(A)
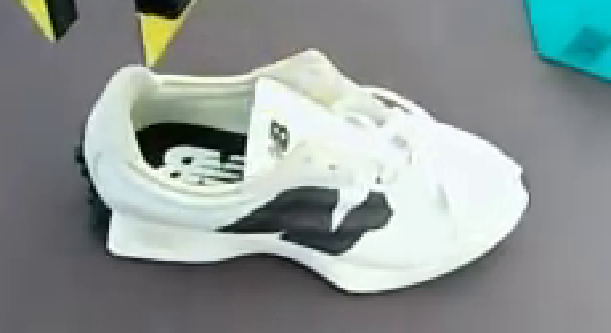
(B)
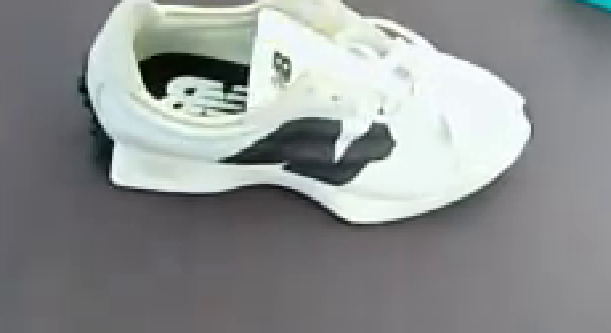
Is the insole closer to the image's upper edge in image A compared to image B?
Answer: no
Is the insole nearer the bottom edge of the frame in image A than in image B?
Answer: yes
